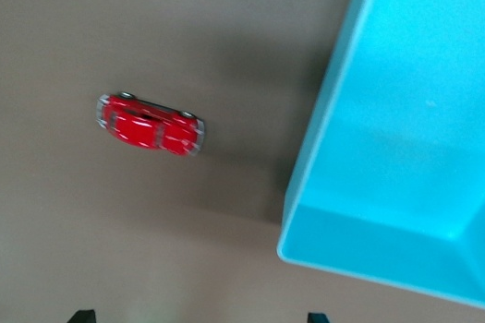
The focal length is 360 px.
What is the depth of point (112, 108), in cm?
37.4
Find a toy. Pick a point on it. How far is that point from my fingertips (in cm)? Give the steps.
Where the fingertips would meet: pixel (205, 321), depth ≈ 16.4 cm
Toy: pixel (151, 125), depth ≈ 37.0 cm
Forward = object depth - fingertip depth = 37.0 - 16.4 = 20.6 cm
Right of the fingertips ≈ -6.9 cm
Down from the fingertips ≈ -12.9 cm
Straight-line distance = √(forward² + right² + down²) = √(20.6² + (-6.9)² + (-12.9)²) = 25.3 cm
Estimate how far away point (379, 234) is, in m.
0.42
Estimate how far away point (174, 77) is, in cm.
37.8
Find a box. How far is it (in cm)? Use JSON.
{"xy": [411, 144], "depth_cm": 38.7}
